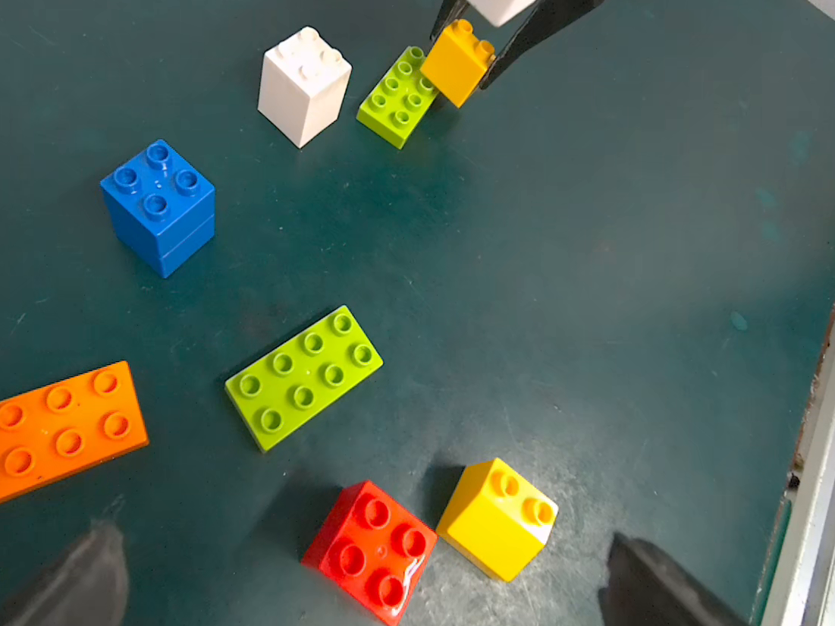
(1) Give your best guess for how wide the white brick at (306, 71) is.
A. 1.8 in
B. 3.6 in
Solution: A.
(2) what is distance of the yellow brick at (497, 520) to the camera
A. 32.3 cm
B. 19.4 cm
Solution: B.
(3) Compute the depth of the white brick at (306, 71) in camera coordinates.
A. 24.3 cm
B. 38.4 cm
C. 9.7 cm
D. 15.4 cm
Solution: A.
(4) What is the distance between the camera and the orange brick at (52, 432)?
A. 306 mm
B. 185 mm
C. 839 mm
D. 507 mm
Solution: B.
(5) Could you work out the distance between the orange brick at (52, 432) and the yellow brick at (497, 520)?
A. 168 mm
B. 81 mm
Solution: A.
